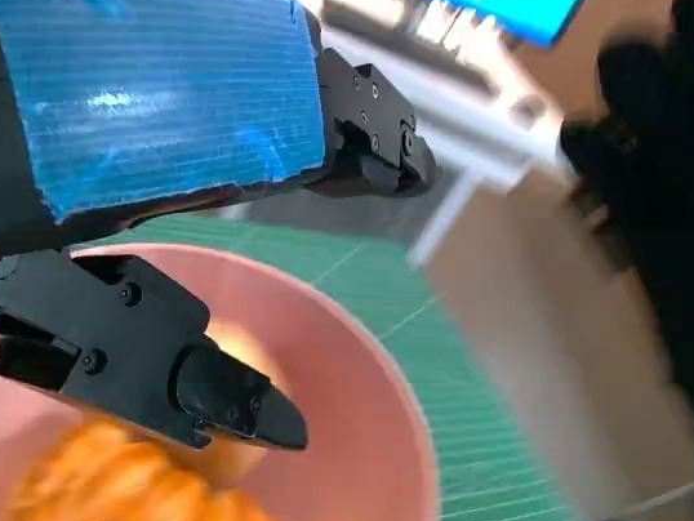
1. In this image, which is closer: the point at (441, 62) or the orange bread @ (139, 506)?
the orange bread @ (139, 506)
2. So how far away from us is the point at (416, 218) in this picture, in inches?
51.2 in
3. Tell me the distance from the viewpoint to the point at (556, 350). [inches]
70.7 in
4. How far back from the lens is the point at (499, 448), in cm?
37.1 cm
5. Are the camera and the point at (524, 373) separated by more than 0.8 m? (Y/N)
Y
